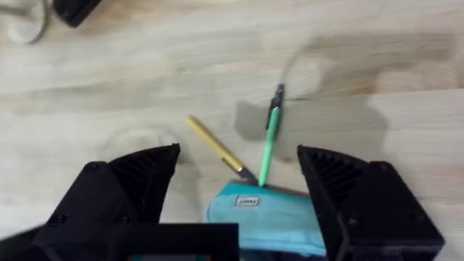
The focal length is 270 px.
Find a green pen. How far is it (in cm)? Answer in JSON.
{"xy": [278, 100], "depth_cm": 35.7}
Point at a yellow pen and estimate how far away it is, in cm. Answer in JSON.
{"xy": [230, 159], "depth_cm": 38.9}
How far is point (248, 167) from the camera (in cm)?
39.0
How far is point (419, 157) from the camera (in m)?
0.324
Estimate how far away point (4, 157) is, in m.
0.541
